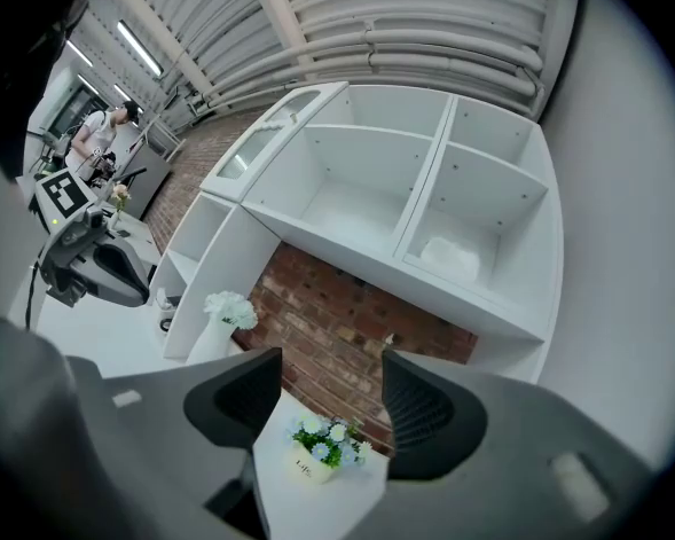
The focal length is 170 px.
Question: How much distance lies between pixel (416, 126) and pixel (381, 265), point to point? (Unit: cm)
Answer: 65.4 cm

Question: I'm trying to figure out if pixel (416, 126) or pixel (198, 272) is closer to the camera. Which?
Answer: pixel (198, 272)

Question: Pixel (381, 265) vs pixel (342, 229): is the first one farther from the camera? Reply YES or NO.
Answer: NO

